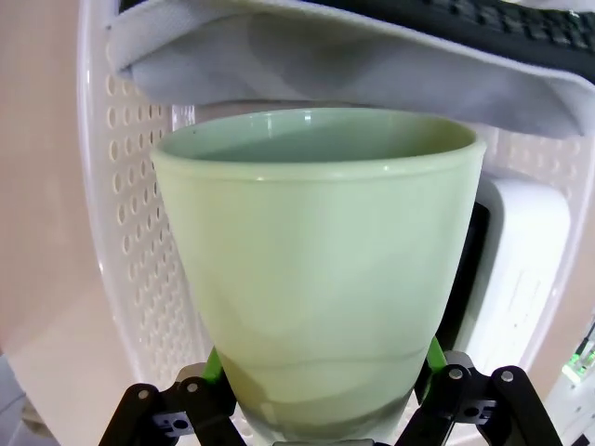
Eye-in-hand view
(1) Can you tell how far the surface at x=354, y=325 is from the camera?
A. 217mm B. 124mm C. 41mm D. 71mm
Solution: D.
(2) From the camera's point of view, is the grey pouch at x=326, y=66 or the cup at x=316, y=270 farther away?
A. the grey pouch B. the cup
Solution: A.
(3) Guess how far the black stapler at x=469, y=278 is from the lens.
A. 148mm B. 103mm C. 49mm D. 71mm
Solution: A.
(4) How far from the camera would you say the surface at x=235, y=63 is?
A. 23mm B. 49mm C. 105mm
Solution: C.
